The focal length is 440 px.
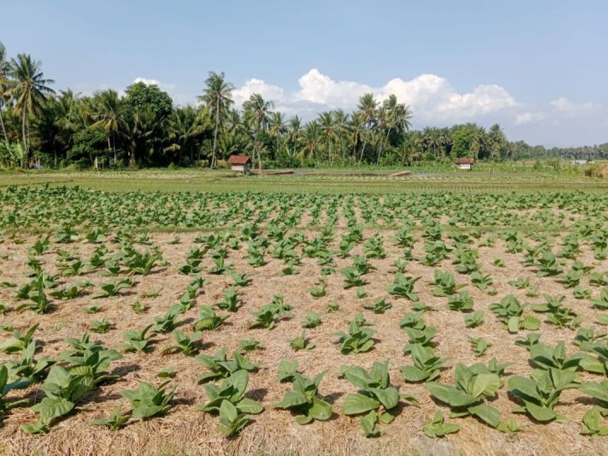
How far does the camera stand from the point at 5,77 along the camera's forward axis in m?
47.6

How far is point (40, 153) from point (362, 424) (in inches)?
2430

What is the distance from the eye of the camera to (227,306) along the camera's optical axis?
6.13 m

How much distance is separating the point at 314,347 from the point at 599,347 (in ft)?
9.32

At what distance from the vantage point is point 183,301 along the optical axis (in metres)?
6.03

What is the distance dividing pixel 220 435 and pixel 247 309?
284 centimetres

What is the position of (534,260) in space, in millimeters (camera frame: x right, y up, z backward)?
(4737, -661, -9108)

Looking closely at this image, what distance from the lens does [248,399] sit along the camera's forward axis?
3632 millimetres

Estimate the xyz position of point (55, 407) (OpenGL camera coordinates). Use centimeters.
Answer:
(-197, -142, -347)

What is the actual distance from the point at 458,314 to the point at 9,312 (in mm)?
6208

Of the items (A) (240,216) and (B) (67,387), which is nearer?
(B) (67,387)

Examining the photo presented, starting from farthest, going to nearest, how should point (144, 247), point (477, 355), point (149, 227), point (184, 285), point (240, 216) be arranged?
point (240, 216)
point (149, 227)
point (144, 247)
point (184, 285)
point (477, 355)

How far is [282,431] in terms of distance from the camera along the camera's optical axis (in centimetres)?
351

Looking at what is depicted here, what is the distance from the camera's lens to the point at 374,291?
7.09m

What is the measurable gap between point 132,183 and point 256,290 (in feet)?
94.2

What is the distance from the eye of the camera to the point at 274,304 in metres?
6.02

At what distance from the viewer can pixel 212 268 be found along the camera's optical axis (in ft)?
26.6

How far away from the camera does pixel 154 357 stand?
4.79m

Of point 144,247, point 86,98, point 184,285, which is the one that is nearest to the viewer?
point 184,285

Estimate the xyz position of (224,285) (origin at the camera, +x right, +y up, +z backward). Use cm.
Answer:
(-133, -96, -740)

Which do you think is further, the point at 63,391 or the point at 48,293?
the point at 48,293

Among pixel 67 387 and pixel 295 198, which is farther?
pixel 295 198

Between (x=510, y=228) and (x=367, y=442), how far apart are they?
39.1 ft
